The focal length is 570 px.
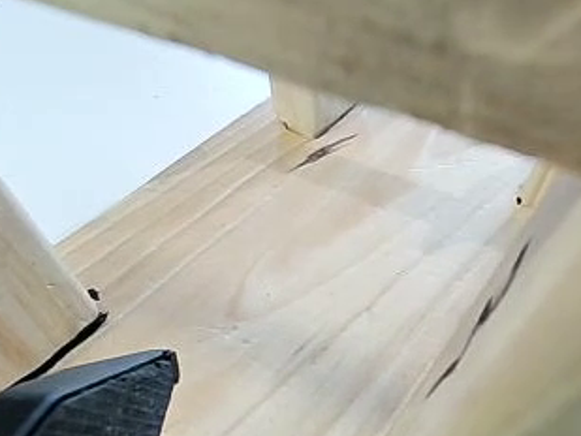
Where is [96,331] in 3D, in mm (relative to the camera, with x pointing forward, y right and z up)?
(155, -49, -30)

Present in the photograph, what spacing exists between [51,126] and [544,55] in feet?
0.87

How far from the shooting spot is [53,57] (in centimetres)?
33.1

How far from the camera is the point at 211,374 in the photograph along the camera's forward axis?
14.2 centimetres

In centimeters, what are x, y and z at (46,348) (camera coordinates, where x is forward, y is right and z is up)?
(14.7, -5.8, -3.2)

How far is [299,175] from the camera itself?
0.683 ft

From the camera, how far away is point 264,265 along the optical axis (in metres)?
0.17

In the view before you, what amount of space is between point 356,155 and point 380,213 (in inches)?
1.38

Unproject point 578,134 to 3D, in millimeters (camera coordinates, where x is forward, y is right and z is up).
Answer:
(44, 23, 7)

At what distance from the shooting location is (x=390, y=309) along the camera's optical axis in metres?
0.16

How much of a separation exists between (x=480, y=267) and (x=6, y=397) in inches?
5.23

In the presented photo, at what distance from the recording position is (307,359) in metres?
0.14

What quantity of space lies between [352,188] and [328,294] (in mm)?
51

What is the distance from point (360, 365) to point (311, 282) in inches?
1.22

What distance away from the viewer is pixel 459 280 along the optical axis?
0.541 feet

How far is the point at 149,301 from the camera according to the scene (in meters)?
0.16

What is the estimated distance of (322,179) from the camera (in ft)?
0.67

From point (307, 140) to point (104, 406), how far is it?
0.16 meters
